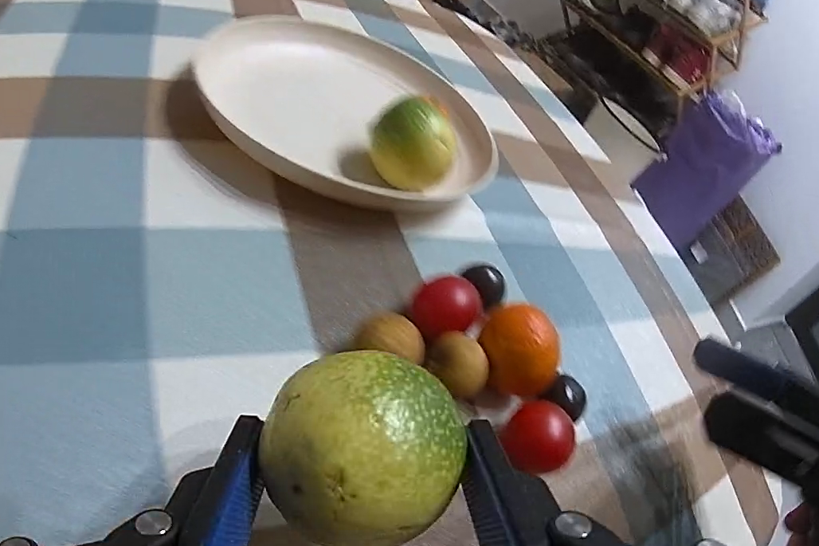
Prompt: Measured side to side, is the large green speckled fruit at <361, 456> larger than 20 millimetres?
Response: yes

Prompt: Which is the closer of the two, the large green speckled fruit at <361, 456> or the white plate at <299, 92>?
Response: the large green speckled fruit

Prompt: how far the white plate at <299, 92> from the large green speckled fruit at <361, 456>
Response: approx. 10.5 inches

